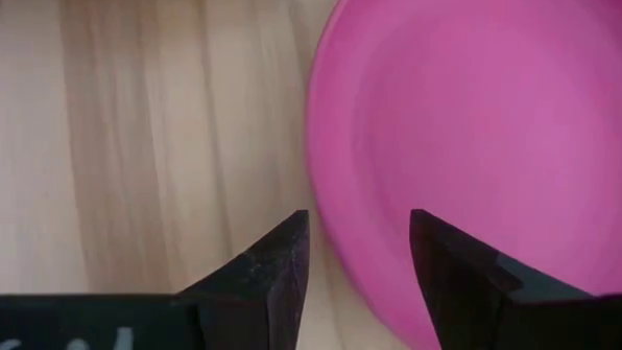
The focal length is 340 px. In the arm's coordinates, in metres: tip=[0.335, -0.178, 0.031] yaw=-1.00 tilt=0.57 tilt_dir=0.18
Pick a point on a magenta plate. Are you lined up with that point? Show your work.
Magenta plate: pixel (487, 94)
Where the gripper would land: (344, 221)
Offset right in the picture ≈ 0.074 m
Offset up in the picture ≈ 0.061 m
Picture right, in the arm's axes = (cos(yaw), sin(yaw)) = (cos(-1.00), sin(-1.00)) = (0.540, -0.841)
Picture up, in the arm's axes = (-sin(yaw), cos(yaw)) = (0.841, 0.540)
Move = offset right · picture right + offset up · picture up = 0.074 · (0.540, -0.841) + 0.061 · (0.841, 0.540) = (0.091, -0.029) m
Target = tip + move = (0.335, -0.178) + (0.091, -0.029) = (0.426, -0.207) m
Length of the move = √(0.091² + (-0.029)²) = 0.096 m
Lined up (within 0.02 m)? 0.096 ≥ 0.02, so no
